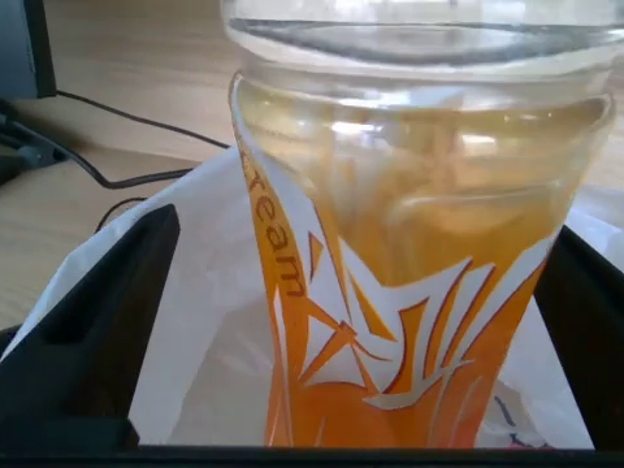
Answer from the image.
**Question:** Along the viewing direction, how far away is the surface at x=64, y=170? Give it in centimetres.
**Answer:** 42.3 cm.

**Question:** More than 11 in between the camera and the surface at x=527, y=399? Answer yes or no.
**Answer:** No.

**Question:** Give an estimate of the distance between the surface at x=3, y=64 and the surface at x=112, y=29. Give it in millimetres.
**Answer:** 165 mm.

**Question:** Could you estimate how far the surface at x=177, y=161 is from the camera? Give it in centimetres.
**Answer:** 42.8 cm.

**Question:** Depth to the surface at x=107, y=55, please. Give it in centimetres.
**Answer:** 41.1 cm.

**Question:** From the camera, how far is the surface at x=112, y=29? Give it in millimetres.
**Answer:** 394 mm.

